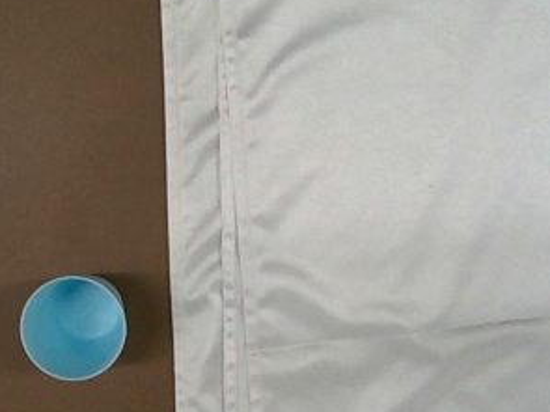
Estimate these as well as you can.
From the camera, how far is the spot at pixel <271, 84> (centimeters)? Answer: It's roughly 60 centimeters from the lens.
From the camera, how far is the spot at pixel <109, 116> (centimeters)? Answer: It's roughly 58 centimeters from the lens.
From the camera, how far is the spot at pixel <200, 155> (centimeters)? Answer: It's roughly 59 centimeters from the lens.
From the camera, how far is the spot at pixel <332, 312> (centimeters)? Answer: It's roughly 61 centimeters from the lens.
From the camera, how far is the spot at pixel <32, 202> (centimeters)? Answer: It's roughly 58 centimeters from the lens.
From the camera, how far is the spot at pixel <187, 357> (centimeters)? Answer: It's roughly 60 centimeters from the lens.
